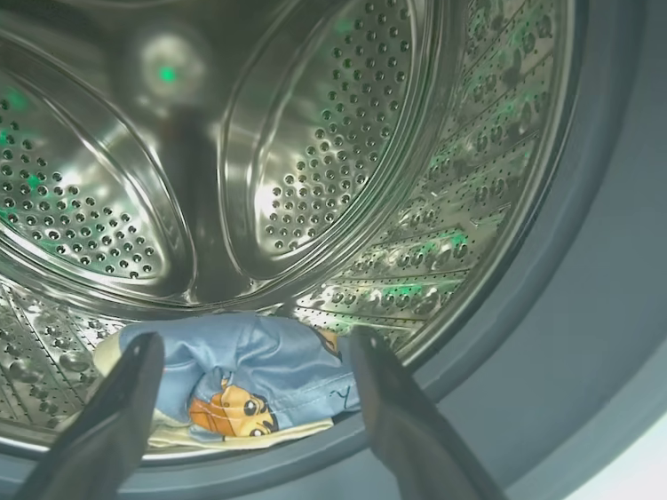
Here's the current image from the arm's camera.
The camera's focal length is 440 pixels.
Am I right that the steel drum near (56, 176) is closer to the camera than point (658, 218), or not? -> no
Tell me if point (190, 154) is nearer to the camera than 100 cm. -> yes
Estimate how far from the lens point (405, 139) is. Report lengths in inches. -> 19.3 in
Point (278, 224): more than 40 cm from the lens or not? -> yes
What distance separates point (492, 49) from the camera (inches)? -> 15.2 in
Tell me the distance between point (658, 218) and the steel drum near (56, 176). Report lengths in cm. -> 44.7 cm
